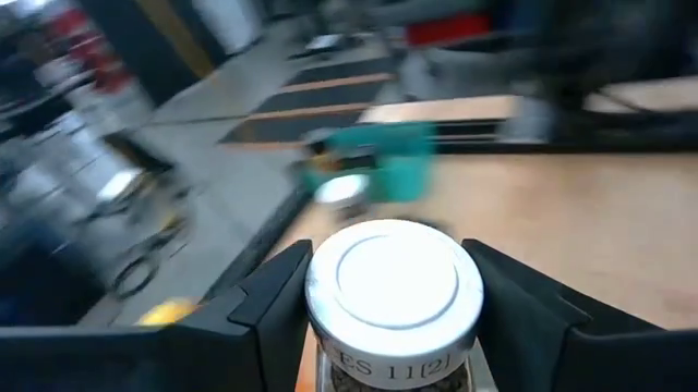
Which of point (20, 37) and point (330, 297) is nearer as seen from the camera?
point (330, 297)

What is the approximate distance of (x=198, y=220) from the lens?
7.862ft

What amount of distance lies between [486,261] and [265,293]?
5.4cm

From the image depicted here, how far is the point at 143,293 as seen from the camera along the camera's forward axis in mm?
1989

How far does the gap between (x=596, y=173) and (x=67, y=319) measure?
2.503 m

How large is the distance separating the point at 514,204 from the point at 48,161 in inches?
131.87

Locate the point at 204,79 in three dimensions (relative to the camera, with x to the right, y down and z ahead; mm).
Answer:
(-2146, -1758, 5122)

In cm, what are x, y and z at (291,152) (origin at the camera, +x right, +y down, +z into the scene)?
(-46.3, -36.0, 268.0)

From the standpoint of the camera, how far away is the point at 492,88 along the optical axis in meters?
2.266

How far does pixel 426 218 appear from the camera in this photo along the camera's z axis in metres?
0.478

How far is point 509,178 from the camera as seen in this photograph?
47.8 cm

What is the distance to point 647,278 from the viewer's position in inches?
12.61

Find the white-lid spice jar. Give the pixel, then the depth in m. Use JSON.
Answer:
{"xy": [394, 300], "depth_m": 0.083}

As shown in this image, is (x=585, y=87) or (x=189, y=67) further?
(x=189, y=67)

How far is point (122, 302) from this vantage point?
2000 mm

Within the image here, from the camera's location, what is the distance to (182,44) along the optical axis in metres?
4.802

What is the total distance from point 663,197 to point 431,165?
27.4 cm

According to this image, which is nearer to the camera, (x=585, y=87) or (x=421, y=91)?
(x=585, y=87)
